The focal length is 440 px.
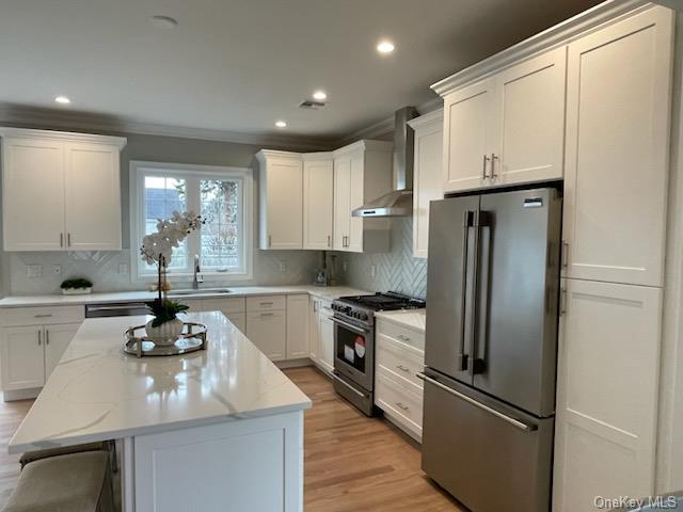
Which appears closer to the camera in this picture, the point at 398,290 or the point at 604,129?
the point at 604,129

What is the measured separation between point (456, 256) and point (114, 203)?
138 inches

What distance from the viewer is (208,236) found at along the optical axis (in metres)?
5.19

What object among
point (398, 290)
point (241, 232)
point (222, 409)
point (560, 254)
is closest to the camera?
point (222, 409)

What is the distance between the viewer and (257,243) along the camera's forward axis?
536cm

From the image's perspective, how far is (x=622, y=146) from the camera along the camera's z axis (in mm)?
1699

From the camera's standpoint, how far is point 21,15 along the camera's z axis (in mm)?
2324

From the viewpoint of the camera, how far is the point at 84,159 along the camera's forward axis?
4215 mm

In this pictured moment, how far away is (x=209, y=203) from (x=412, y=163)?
2.56 m

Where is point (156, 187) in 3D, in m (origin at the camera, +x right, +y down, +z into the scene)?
(-2.06, -0.77, 4.88)

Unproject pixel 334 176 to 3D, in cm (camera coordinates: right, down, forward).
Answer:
(-8, -90, 496)

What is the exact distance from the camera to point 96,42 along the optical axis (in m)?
2.64

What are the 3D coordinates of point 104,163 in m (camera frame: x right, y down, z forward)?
(-2.32, -0.90, 4.29)

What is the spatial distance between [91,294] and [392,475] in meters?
3.41

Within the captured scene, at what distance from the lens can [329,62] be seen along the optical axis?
2945 mm

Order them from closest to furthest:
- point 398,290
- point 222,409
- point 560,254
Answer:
point 222,409, point 560,254, point 398,290

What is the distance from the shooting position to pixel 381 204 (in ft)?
12.3

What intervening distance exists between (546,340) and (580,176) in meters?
0.72

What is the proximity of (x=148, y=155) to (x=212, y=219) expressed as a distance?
38.5 inches

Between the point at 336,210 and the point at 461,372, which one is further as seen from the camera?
the point at 336,210

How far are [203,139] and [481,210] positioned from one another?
375 centimetres

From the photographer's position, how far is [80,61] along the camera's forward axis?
2947mm
